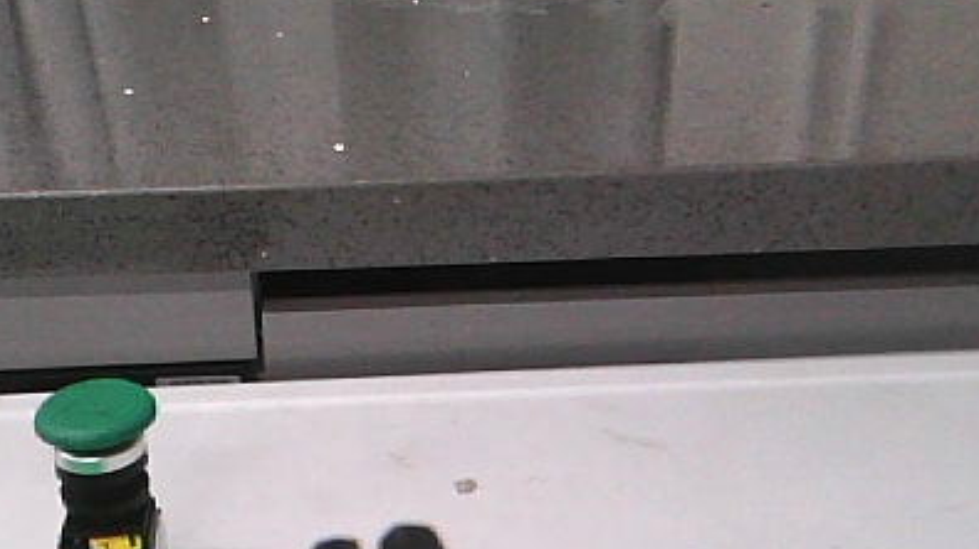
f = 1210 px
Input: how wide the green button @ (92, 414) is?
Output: About 0.037 m
